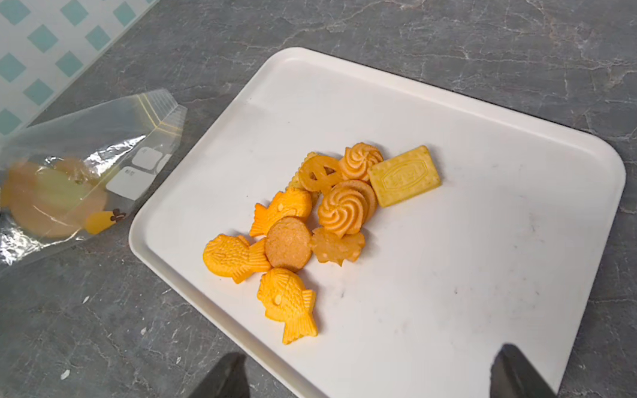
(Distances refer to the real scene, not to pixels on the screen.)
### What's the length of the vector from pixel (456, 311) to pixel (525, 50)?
approximately 26.1 cm

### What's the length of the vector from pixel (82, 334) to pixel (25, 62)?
approximately 44.9 cm

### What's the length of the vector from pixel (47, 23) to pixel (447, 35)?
approximately 60.0 cm

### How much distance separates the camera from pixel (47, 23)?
approximately 64.1 cm

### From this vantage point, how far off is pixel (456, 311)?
approximately 29.5 cm

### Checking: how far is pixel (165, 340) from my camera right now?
approximately 37.0 cm

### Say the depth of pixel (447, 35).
approximately 42.7 cm

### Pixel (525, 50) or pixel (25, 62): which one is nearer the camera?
pixel (525, 50)

